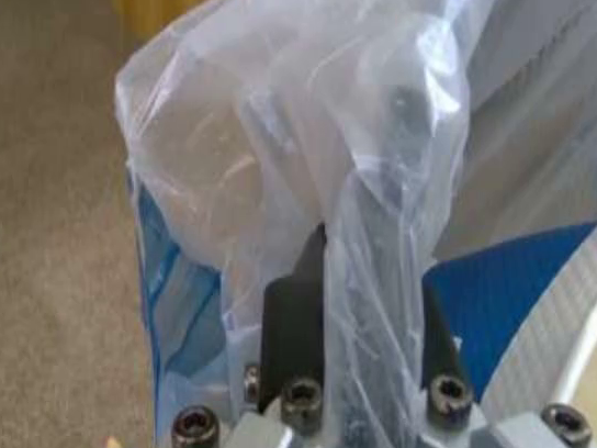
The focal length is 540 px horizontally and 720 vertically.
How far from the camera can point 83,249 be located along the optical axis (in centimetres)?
64.8

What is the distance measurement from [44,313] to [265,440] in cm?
58.0

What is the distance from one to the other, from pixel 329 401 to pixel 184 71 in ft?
0.253

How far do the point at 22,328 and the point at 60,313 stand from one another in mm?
41

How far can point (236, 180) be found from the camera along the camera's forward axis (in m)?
0.142

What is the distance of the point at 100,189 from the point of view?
707mm

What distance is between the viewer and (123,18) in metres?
0.939

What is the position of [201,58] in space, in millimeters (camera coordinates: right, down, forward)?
(-25, -32, 140)

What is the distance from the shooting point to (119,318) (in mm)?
597

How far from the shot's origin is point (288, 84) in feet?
0.424

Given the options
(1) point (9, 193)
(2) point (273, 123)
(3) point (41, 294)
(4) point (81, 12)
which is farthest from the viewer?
(4) point (81, 12)

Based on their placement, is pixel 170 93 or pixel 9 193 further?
pixel 9 193

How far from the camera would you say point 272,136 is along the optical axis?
0.439 ft

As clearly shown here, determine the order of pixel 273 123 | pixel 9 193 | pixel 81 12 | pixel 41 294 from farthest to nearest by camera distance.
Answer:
1. pixel 81 12
2. pixel 9 193
3. pixel 41 294
4. pixel 273 123

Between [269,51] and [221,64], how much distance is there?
1.3 cm

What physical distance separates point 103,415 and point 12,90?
0.465m

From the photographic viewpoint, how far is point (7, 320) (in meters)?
0.580

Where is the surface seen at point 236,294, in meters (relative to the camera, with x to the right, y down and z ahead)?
(-0.017, 0.014, 0.144)

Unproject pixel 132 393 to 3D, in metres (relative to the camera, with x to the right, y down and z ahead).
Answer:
(-0.174, 0.133, 0.548)

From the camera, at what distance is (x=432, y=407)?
0.099m

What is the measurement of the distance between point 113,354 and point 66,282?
10.1 cm

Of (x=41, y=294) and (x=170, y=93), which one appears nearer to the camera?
(x=170, y=93)

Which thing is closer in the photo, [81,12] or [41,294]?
[41,294]
